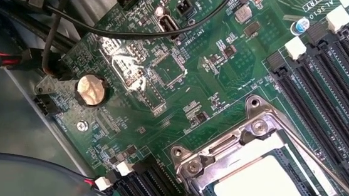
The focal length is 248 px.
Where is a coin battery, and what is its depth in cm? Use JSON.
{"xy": [91, 90], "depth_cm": 16.0}
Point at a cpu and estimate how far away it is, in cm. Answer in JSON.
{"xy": [261, 189], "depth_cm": 14.6}
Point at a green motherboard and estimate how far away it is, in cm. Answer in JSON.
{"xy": [152, 63], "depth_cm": 15.1}
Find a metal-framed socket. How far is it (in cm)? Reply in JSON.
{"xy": [259, 129], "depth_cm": 13.9}
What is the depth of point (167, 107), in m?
0.16
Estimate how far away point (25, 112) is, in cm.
16.4
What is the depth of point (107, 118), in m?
0.17
